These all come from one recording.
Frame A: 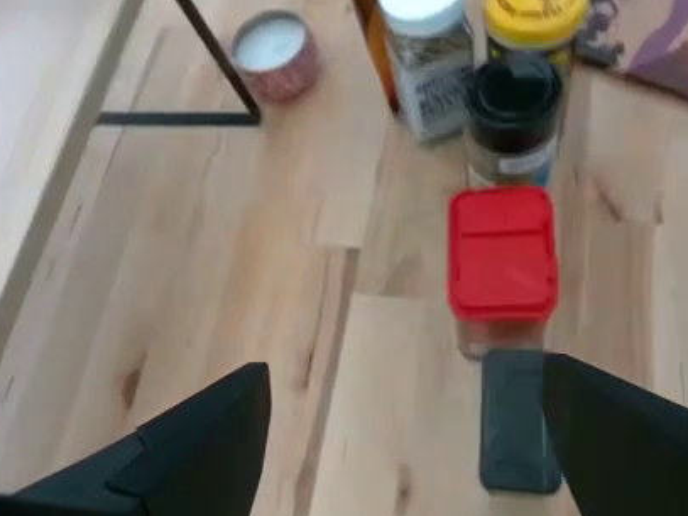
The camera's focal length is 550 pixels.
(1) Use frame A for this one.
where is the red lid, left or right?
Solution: Right
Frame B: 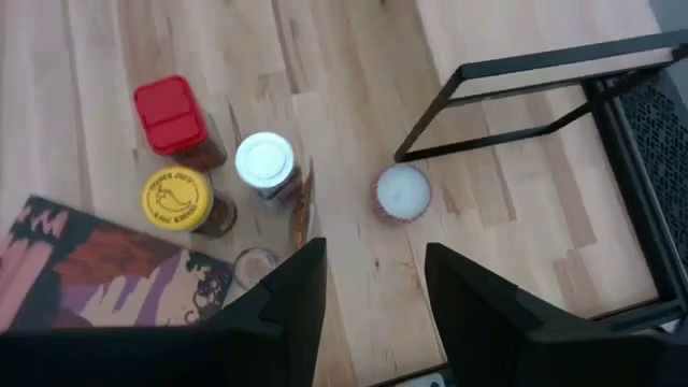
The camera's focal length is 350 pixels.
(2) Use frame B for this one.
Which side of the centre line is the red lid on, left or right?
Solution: Left
